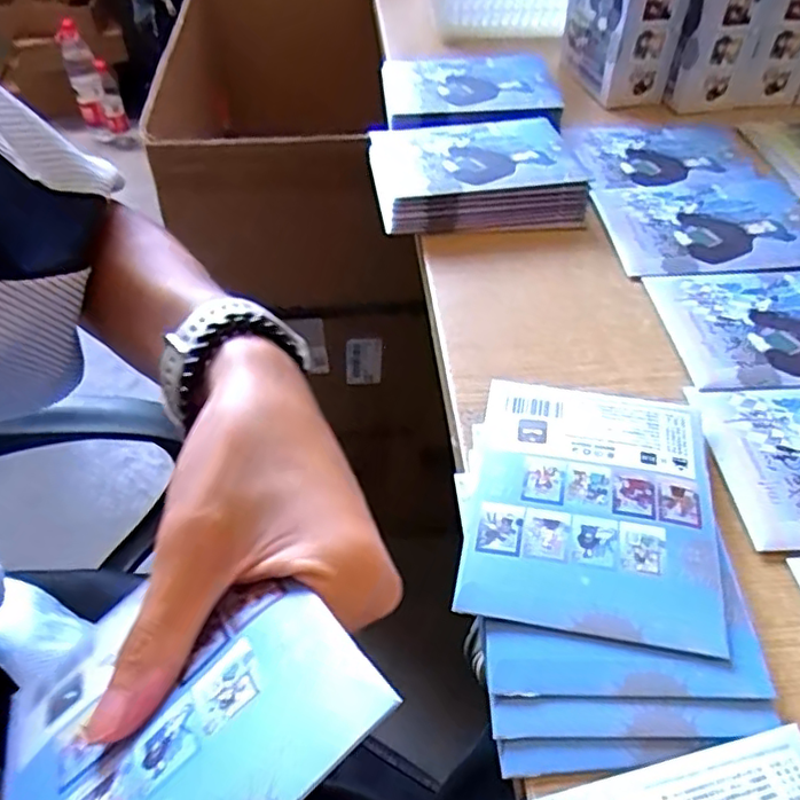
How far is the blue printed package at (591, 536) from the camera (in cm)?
31.5
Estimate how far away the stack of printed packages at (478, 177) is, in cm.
50.2
